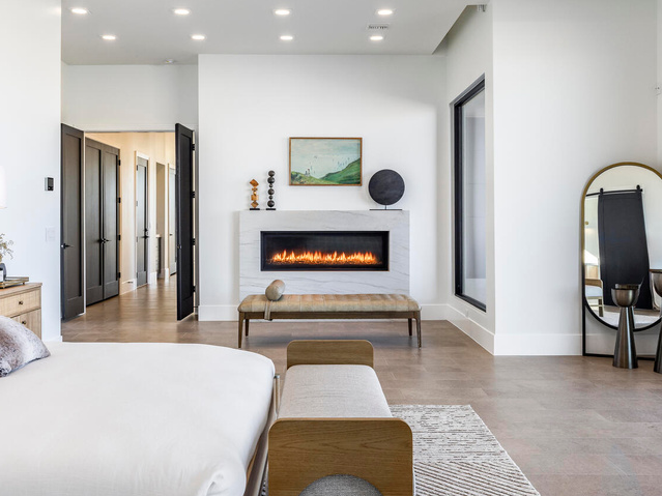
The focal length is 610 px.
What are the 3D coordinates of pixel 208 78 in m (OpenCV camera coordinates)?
(-1.36, -1.89, 6.61)

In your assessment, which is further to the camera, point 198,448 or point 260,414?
point 260,414

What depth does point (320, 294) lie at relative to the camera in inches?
249

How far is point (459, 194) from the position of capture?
6.60 metres

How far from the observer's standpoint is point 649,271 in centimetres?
478

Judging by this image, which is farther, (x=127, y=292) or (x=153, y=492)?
(x=127, y=292)

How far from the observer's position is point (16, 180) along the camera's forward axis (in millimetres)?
4192

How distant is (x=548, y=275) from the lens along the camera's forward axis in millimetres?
5111

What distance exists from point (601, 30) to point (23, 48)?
4.53 m

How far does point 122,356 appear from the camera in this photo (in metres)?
2.38

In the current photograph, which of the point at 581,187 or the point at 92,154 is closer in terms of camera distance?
the point at 581,187

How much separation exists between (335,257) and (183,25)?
293 cm

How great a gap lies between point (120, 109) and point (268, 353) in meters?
3.73

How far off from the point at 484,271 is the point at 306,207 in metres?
2.09

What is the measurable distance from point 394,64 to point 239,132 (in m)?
1.89

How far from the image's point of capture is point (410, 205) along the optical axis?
685 cm

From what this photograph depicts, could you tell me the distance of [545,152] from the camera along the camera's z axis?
16.6 feet

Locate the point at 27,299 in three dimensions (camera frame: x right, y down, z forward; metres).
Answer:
(-1.83, 0.31, 3.60)

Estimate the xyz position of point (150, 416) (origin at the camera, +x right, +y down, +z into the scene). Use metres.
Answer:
(-0.50, 0.46, 1.67)

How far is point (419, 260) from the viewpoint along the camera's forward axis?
22.6 ft

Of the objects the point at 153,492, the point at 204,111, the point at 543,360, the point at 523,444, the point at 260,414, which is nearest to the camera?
the point at 153,492

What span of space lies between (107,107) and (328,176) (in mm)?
2764

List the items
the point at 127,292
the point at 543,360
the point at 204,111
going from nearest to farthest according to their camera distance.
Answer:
1. the point at 543,360
2. the point at 204,111
3. the point at 127,292
